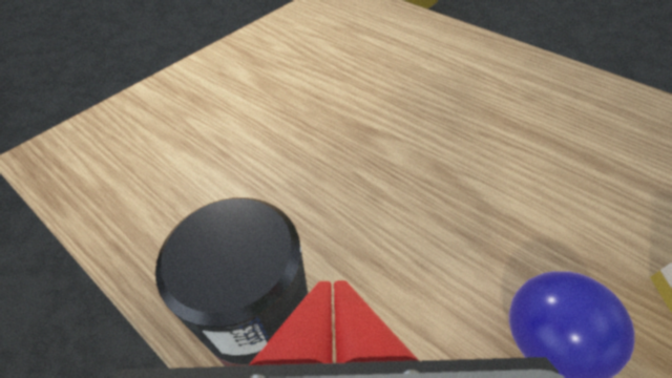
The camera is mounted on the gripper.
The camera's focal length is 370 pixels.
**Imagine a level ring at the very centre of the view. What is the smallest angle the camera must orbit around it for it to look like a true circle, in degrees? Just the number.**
38

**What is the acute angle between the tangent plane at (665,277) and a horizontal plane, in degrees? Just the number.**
90

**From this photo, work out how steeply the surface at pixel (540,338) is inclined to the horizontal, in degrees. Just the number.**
65

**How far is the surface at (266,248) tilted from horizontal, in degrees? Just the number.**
0

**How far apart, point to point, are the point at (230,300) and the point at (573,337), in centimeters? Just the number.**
19

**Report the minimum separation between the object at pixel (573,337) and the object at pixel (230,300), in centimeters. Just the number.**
13

